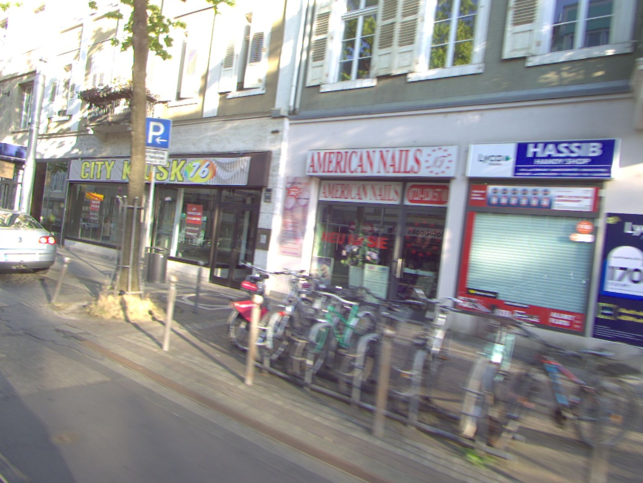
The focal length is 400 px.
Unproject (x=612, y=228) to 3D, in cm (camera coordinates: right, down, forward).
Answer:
(474, -21, 639)

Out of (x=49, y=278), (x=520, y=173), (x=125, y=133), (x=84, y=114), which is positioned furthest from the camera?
(x=84, y=114)

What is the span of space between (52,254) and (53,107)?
12110 mm

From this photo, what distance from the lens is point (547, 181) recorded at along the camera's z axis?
6.97 m

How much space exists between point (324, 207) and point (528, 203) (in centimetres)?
481

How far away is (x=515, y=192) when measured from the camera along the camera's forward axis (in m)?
7.23

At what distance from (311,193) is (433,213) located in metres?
3.05

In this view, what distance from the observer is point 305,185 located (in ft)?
32.5

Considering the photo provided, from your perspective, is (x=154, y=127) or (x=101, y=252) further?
(x=101, y=252)

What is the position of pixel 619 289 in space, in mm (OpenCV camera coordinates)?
(4788, 734, 6279)

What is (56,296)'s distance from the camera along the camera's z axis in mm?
6772

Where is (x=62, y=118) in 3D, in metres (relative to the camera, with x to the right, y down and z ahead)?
(-11.08, -5.04, 17.33)

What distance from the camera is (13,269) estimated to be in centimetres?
990

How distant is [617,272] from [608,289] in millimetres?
287

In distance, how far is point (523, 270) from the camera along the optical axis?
23.4ft

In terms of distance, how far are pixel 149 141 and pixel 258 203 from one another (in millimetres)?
4741

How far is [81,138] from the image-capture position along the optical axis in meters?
15.9

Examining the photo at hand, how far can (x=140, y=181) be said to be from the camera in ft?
23.1

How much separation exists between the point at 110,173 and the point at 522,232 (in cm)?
1340

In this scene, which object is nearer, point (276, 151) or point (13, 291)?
point (13, 291)

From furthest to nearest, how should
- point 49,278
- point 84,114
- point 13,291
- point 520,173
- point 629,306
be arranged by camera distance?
point 84,114 → point 49,278 → point 13,291 → point 520,173 → point 629,306

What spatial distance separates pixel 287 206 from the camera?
10.2m

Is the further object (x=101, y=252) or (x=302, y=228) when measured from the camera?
(x=101, y=252)
